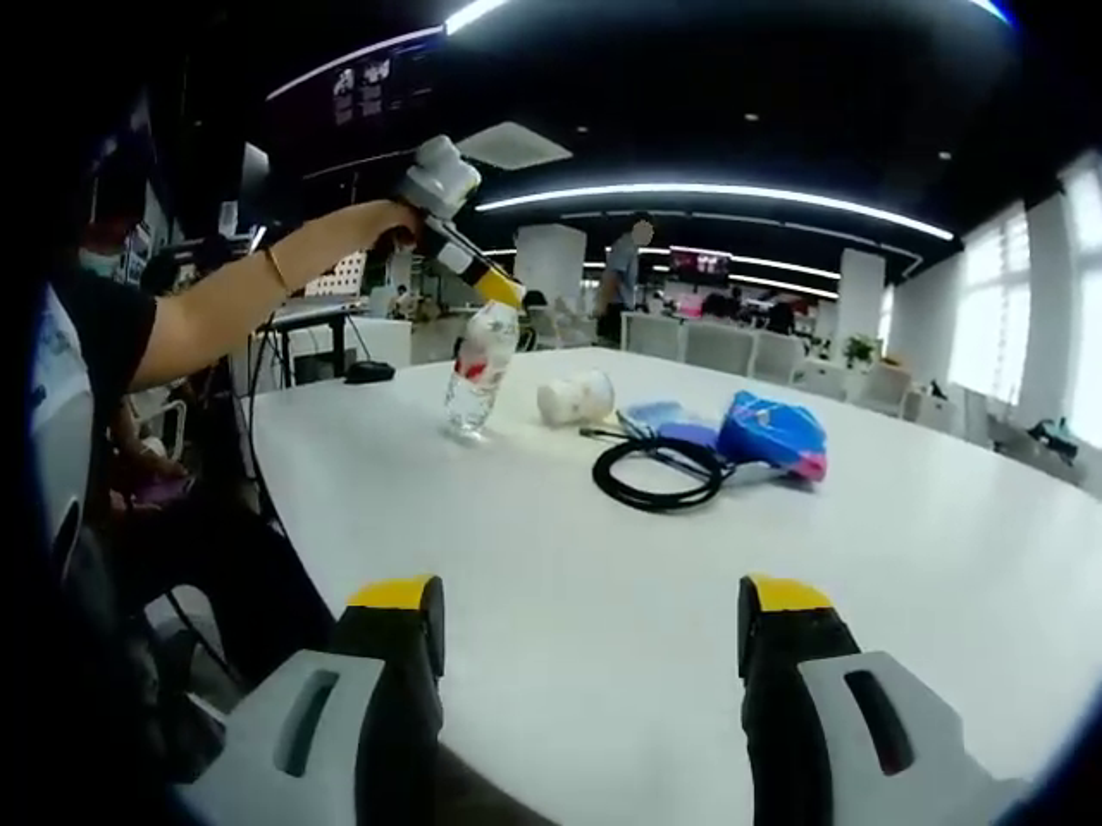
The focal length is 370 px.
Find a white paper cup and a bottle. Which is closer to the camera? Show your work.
White paper cup: pixel (582, 396), depth ≈ 46.5 cm
Bottle: pixel (491, 334), depth ≈ 37.6 cm
Comparison: 37.6 < 46.5
Answer: bottle
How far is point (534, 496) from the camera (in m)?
0.302
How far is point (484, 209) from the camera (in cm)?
511.5
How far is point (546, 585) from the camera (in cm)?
20.2
